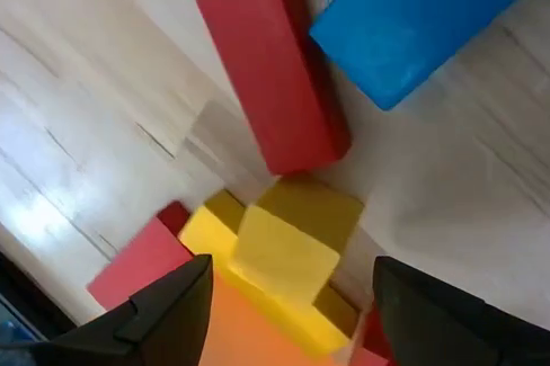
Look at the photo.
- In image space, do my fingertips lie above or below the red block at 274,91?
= below
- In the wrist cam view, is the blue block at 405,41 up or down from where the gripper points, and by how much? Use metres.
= up by 0.06
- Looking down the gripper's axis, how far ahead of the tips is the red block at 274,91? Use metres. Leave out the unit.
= 0.01
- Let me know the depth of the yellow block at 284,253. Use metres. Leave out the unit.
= 0.11
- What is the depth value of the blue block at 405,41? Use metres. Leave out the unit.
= 0.08
